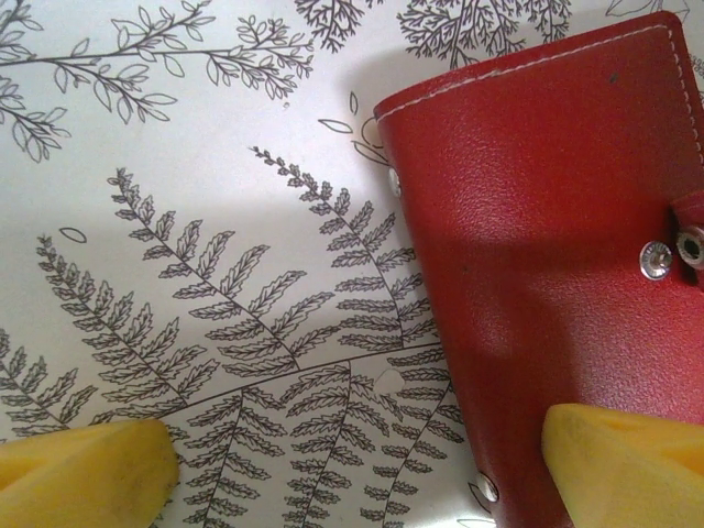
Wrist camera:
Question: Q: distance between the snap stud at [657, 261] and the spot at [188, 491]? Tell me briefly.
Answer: ~4.5 inches

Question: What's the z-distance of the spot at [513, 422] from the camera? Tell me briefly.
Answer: Close to 3.5 inches.

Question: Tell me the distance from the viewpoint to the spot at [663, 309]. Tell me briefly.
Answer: That's 3.7 inches.

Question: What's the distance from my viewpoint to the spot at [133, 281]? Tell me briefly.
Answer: I'd say 3.5 inches.

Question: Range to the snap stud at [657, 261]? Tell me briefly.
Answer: Its depth is about 3.6 inches.

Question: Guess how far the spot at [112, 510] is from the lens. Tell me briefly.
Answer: Around 3.0 inches.

